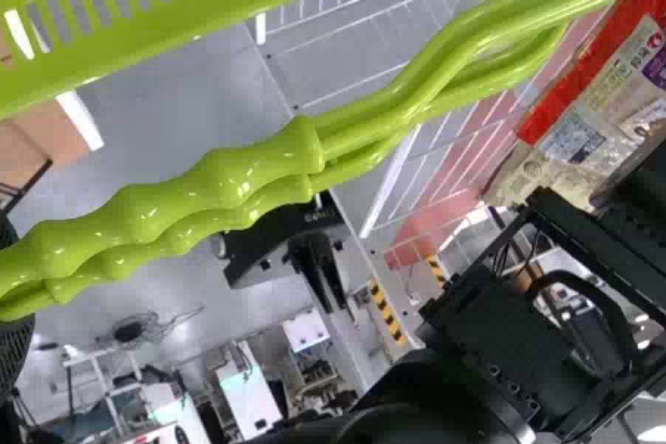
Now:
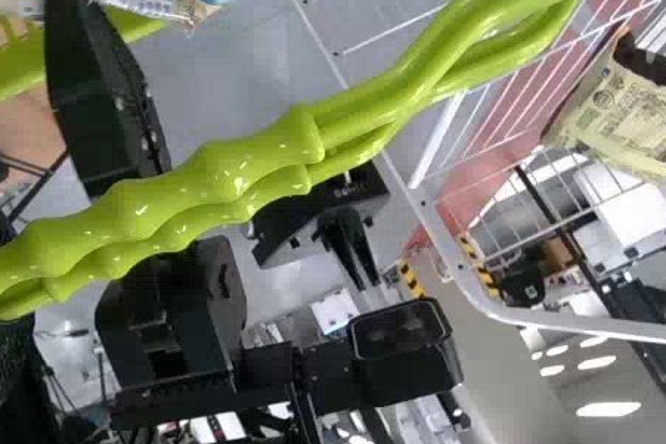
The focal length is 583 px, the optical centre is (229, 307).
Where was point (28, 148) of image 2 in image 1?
[2, 169]
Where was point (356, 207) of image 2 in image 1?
[326, 232]
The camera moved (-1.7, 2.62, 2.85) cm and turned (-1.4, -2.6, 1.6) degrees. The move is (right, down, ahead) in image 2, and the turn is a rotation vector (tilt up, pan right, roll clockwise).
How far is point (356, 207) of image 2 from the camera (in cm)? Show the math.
Match in image 1: (326, 232)
Lens distortion: small
Without the rotation = (326, 232) rotated by (1.4, 2.6, -1.6) degrees = (351, 214)
Parallax in y = 214 - 207 = 7 px, too small to triangulate
Depth: about 258.6 cm
